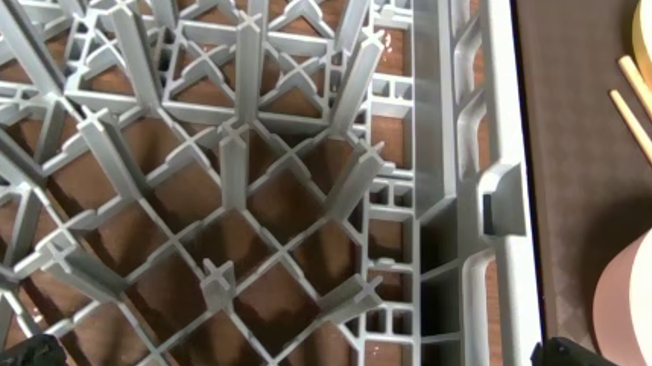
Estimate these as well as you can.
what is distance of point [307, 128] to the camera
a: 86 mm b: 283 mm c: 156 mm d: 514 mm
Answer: b
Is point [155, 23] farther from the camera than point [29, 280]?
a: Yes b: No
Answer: a
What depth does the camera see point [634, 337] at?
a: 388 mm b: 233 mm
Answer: b
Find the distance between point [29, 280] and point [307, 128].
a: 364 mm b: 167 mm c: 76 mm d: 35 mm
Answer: b
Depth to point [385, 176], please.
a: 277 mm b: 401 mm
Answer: a
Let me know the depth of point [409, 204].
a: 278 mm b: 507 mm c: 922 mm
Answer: a
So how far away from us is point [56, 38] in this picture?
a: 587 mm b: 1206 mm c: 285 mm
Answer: c
